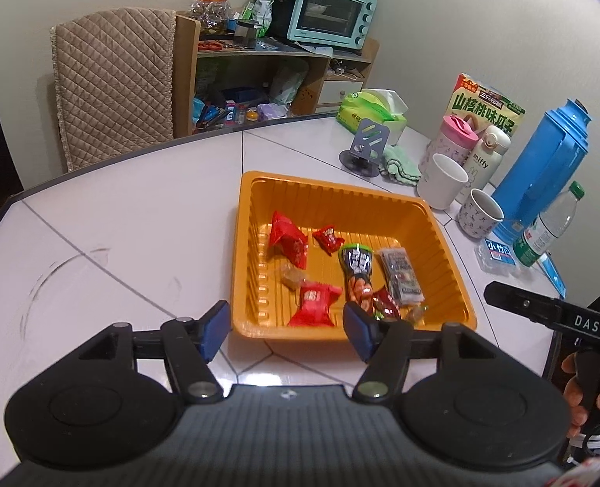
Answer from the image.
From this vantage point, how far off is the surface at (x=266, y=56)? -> Close to 123.3 centimeters.
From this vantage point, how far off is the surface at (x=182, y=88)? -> Close to 82.7 centimeters.
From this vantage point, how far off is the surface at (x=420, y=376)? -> Close to 30.1 centimeters.
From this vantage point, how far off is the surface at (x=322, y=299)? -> Close to 30.8 centimeters.
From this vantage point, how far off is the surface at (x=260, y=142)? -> Close to 52.9 centimeters.
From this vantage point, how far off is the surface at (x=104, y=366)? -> Close to 6.0 centimeters.
